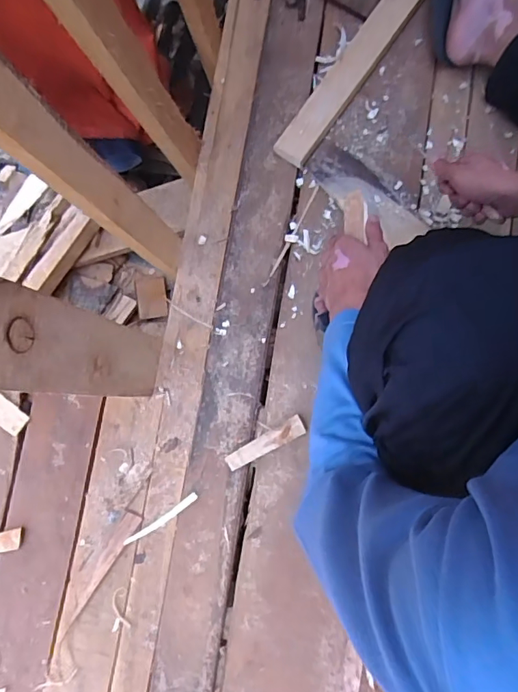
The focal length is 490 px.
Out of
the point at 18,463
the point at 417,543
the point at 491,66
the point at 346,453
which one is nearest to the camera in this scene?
the point at 417,543

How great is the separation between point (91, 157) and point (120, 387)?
0.931ft

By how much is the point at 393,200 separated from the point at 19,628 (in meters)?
0.836

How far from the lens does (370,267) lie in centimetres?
52.8

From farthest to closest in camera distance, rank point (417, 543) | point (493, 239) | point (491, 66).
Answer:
point (491, 66) → point (493, 239) → point (417, 543)

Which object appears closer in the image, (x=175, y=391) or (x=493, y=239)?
(x=493, y=239)

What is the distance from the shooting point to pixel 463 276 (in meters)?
0.267

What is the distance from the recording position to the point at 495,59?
0.685 m

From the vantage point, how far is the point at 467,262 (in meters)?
0.270

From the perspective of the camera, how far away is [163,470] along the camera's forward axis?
0.770 meters

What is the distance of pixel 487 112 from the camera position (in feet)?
2.378

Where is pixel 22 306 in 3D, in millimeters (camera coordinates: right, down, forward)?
(-199, -36, 446)

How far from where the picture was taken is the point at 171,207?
1098 millimetres

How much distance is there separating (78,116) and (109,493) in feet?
2.438

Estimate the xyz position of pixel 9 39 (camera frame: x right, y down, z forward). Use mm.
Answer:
(-420, -524, 864)

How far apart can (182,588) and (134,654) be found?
0.374 feet

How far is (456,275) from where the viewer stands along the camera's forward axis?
266mm

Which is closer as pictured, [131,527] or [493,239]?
[493,239]

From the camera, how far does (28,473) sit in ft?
2.622

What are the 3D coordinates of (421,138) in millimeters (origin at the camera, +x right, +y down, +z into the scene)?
(263, -335, 745)

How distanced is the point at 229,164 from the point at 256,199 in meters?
0.081

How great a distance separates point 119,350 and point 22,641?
18.52 inches

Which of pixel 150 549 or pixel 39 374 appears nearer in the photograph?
pixel 39 374
